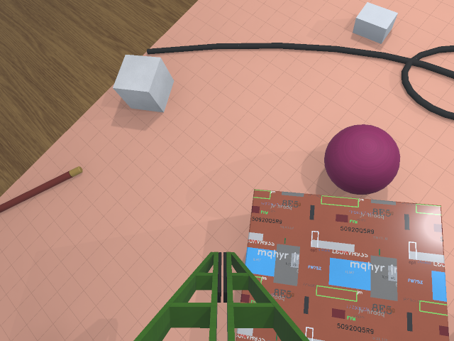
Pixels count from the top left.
[request] Up or down, going by the wrist camera, to point the end effector at the ball?
[reply] Up.
[request] Up or down, going by the wrist camera, to point the end effector at the block at [144, 82]?
[reply] Up.
[request] Up or down, going by the wrist camera, to point the end effector at the box at [349, 267]?
[reply] Down.
[request] Up or down, going by the wrist camera, to point the end effector at point [328, 114]?
[reply] Up.
[request] Up or down, going by the wrist camera, to point the end effector at the block at [374, 23]?
[reply] Up.
[request] Up or down, going by the wrist camera, to point the end effector at point [206, 38]?
[reply] Up.
[request] Suppose you drive the end effector forward by 10 in. Would you still come up short of the ball? Write 1 for yes and 0 for no.
[reply] 0
